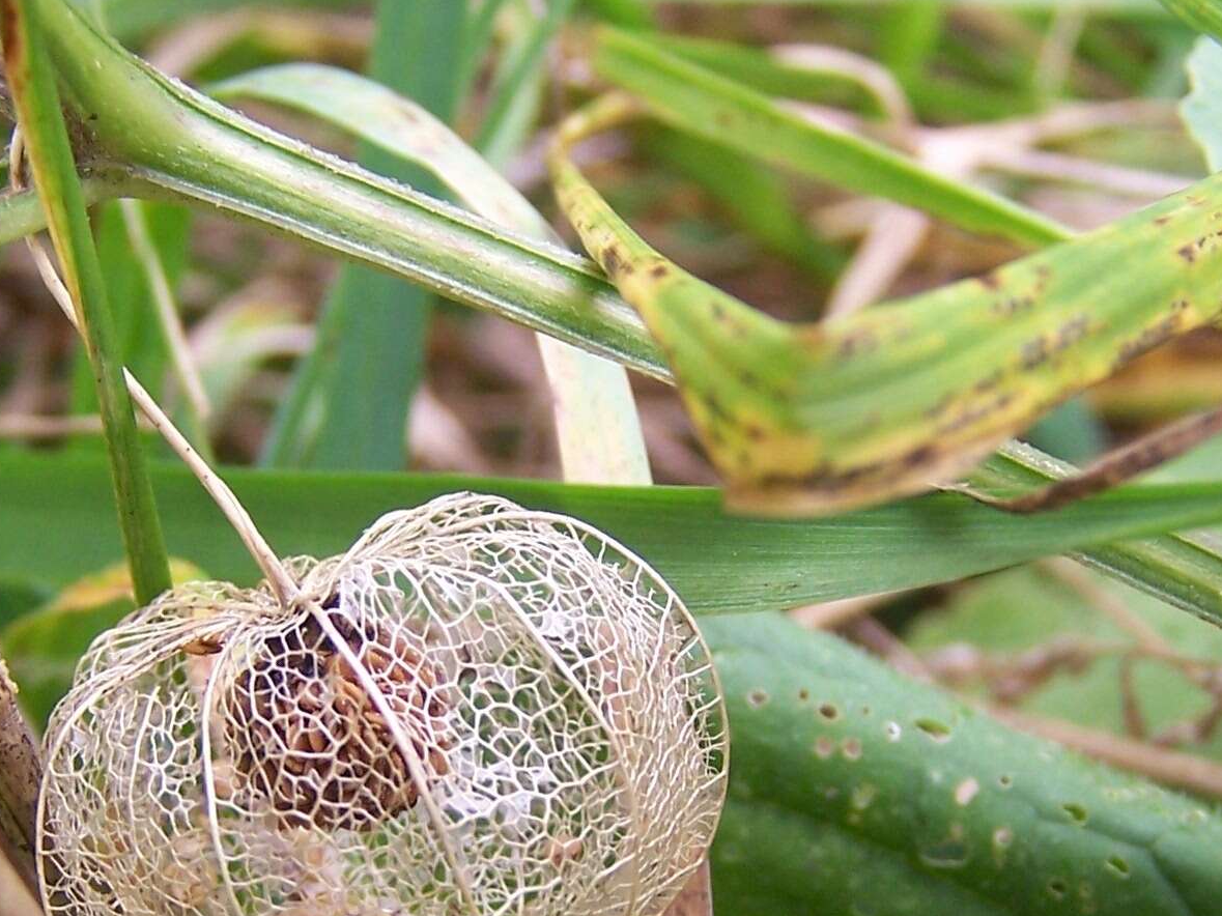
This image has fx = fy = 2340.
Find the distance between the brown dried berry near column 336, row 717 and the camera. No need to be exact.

about 110 millimeters

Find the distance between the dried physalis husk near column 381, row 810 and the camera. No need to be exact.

about 108 millimeters

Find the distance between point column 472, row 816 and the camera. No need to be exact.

about 108 millimeters

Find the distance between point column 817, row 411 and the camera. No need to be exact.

about 96 millimeters

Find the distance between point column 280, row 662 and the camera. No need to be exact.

about 111 millimeters

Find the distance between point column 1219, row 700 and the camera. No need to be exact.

about 172 millimeters

